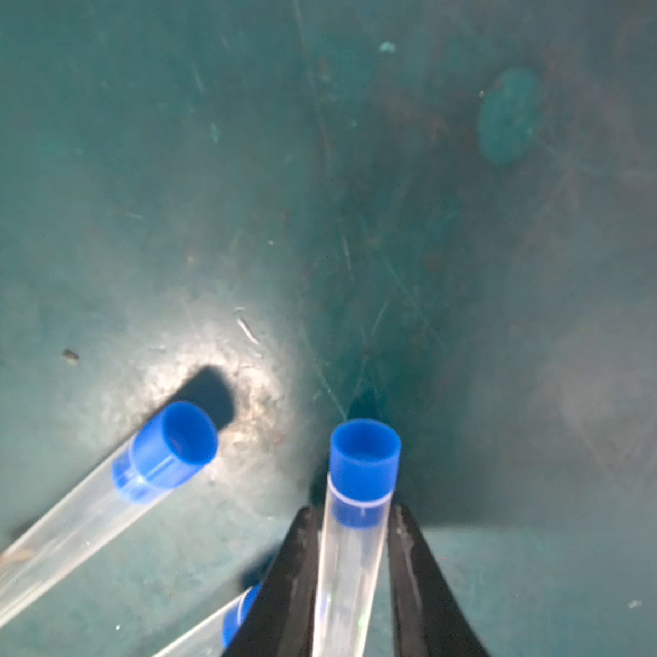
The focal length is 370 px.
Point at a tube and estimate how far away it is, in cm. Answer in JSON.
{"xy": [173, 445], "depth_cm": 8.1}
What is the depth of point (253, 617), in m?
0.068
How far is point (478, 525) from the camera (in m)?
0.099
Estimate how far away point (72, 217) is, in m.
0.079
